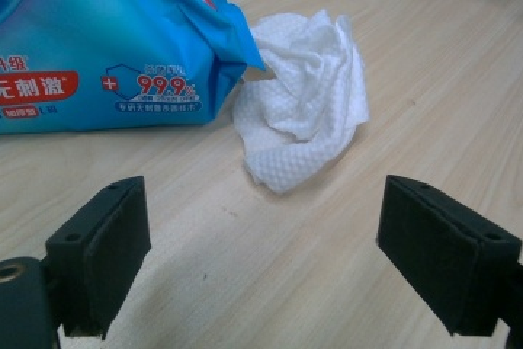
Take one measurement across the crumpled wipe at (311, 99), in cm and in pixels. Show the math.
Physical span ≈ 7.4 cm
Endpoints: (234, 108), (366, 93)
Span in the image = √((366 - 234)² + (108 - 93)²) = 133 px
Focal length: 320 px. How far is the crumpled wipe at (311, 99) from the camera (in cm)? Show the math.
Distance = focal length · physical span / span in the image = 320 · 7.4 / 133 = 17.8 cm
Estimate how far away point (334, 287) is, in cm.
13.8
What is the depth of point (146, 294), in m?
0.126
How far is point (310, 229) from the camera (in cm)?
15.1
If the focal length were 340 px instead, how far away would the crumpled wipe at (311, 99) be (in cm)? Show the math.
Distance = focal length · physical span / span in the image = 340 · 7.4 / 133 = 18.9 cm
